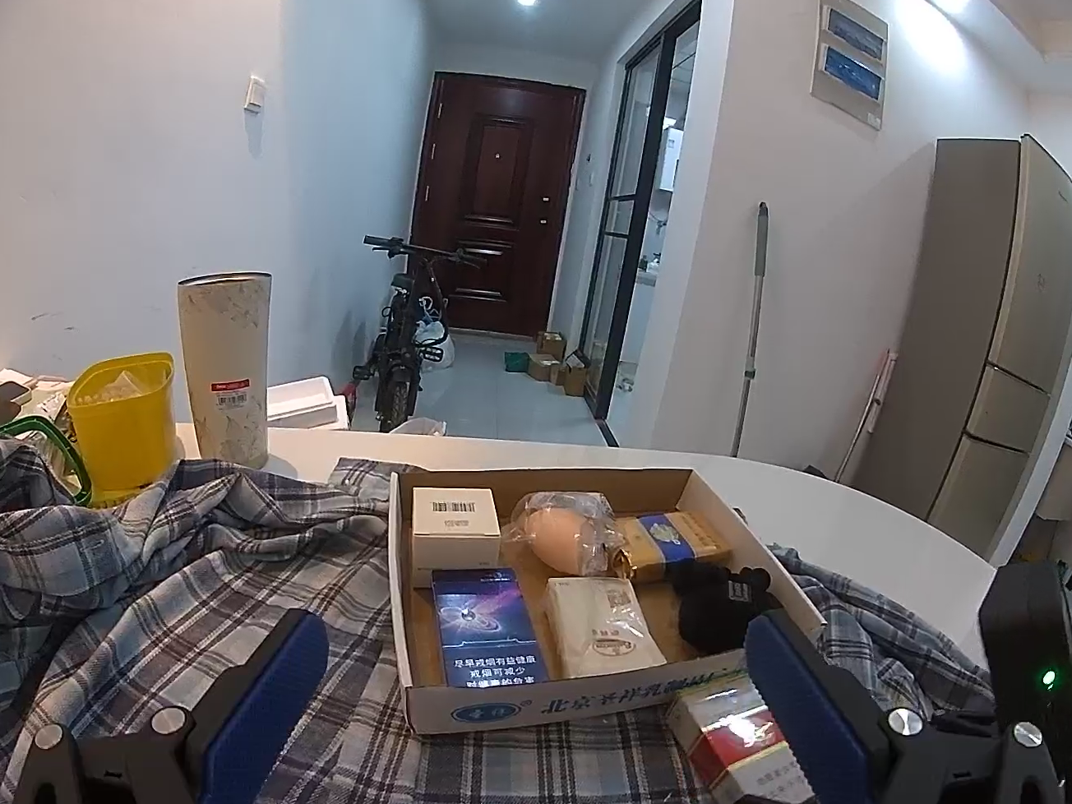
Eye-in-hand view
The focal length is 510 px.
If a second camera were placed far out along the first camera's view direction, facing back at it, which object would it see as more distant, the tall cup or the bicycle?
The tall cup

Relative to the tall cup, does the bicycle belong to the background or the foreground of the shot?
The background

If the image were mirrored left to right before planning, on which side, right or left, would the tall cup appear?
Right

If air were blown at the tall cup from the outside inward toward the photo's middle, which way would the tall cup be pushed, right or left?
Right

